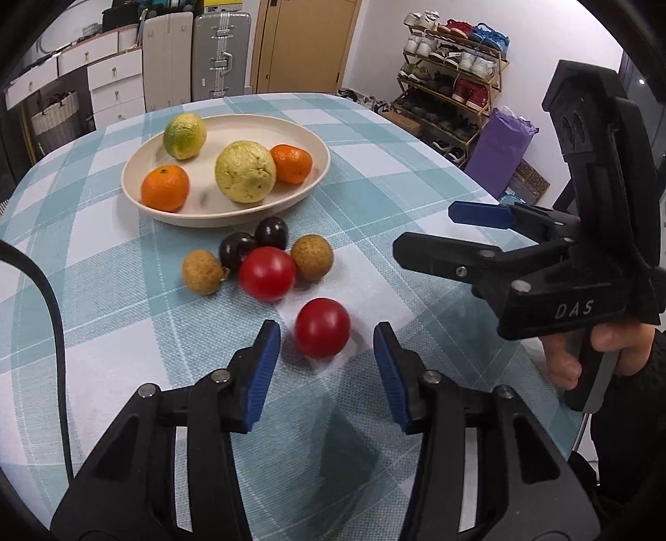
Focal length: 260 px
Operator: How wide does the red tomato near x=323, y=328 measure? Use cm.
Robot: It's about 3 centimeters across.
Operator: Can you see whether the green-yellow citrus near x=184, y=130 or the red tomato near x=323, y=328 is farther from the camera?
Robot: I think the green-yellow citrus.
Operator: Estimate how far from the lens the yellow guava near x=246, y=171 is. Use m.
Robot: Estimated at 0.17 meters.
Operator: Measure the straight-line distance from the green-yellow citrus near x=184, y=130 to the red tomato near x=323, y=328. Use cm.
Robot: I'd say 23 centimeters.
